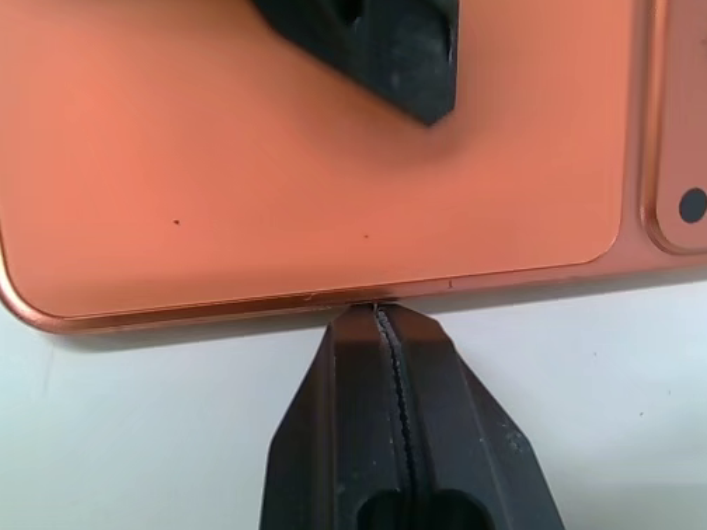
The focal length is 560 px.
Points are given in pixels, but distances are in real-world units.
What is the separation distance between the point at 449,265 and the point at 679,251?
4.8 cm

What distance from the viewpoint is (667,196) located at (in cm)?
10.5

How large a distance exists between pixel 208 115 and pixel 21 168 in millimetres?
29

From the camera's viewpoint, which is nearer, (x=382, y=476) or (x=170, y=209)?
(x=382, y=476)

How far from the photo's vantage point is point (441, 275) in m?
0.097

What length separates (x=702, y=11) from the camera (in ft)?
0.348

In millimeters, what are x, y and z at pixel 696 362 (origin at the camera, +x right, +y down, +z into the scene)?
(72, 21, 118)

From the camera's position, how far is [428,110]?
0.279 ft

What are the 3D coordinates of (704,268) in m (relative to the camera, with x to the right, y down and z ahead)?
(0.075, 0.001, 0.121)

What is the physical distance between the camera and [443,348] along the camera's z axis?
0.076 m

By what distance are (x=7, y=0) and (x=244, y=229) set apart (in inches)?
1.84

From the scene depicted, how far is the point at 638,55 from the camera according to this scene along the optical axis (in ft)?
0.342

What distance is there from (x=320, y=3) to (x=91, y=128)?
3.9cm

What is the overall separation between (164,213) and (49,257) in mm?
19

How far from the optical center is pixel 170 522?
9.2 centimetres

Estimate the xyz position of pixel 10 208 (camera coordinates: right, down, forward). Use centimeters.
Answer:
(-5.2, -0.9, 8.2)

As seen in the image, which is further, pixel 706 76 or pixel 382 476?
pixel 706 76

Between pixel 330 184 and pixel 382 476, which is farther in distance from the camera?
pixel 330 184

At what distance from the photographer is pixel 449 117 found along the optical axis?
0.309 feet

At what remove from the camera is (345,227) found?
0.092 meters

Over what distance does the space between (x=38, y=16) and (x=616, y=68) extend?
9.7cm
